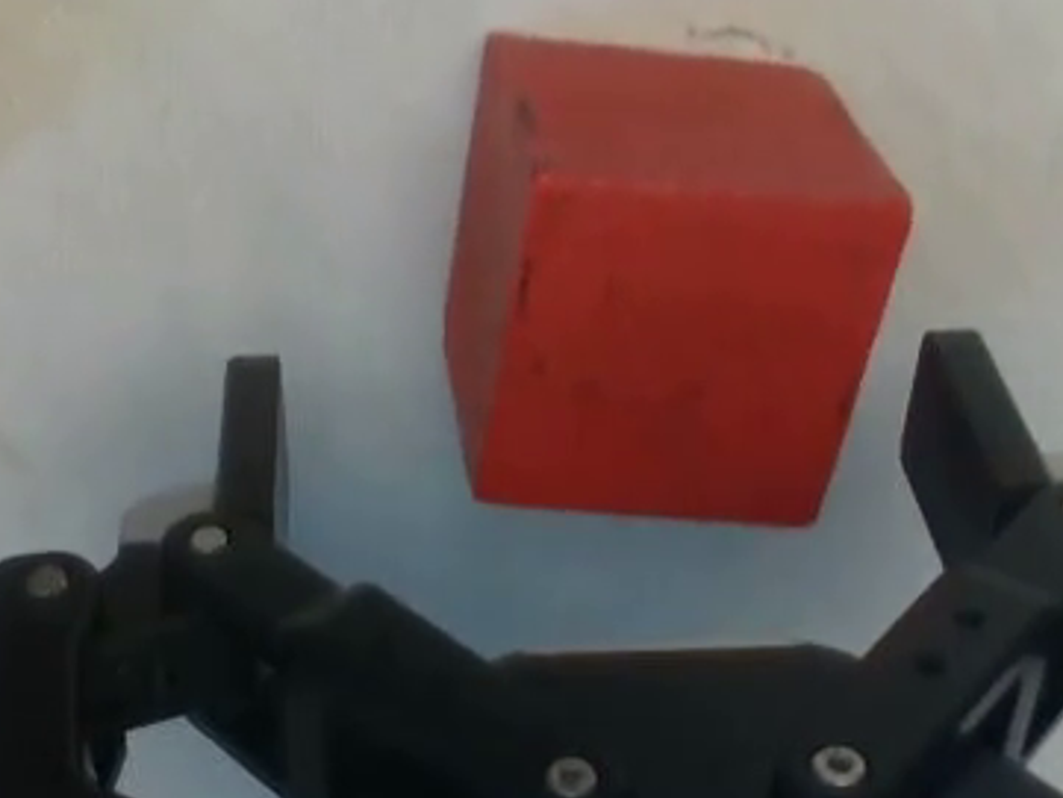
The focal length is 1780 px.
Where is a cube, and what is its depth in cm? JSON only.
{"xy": [669, 278], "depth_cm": 22.5}
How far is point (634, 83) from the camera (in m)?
0.247
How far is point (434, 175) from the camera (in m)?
0.269
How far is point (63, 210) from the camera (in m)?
0.268
